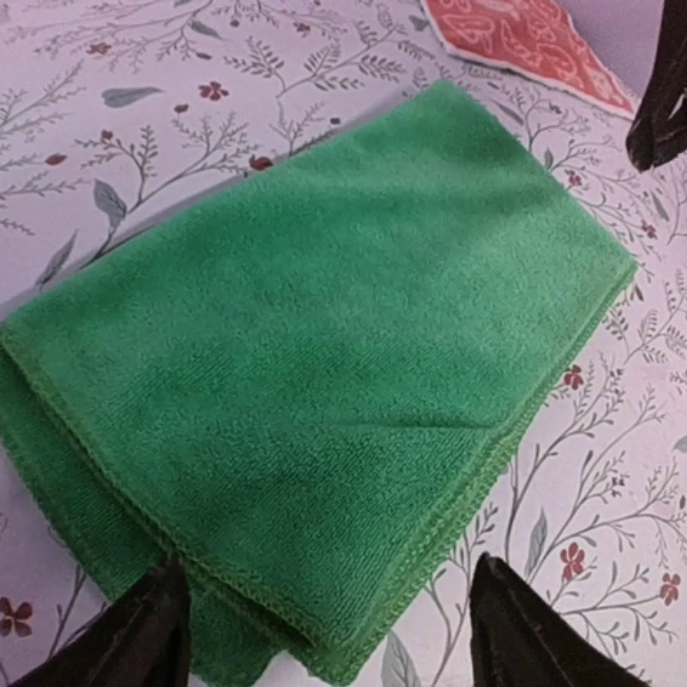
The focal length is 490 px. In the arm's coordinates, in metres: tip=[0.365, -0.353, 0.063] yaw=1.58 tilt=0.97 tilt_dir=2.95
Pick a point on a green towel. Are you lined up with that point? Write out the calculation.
Green towel: pixel (284, 392)
Going straight down, the gripper lands at: (297, 582)
Error right in the image: about -0.003 m
Error up in the image: about 0.060 m
Image right, in the arm's axes = (cos(yaw), sin(yaw)) = (cos(1.58), sin(1.58)) = (-0.009, 1.000)
Image up, in the arm's axes = (-sin(yaw), cos(yaw)) = (-1.000, -0.009)
Move = error right * image right + error up * image up = -0.003 * (-0.009, 1.000) + 0.060 * (-1.000, -0.009) = (-0.060, -0.004) m
New position = tip + move = (0.365, -0.353) + (-0.060, -0.004) = (0.305, -0.357) m
Distance to move = sqrt((-0.060)^2 + (-0.004)^2) = 0.060 m
Lined up (within 0.02 m)? 0.060 >= 0.02, so no
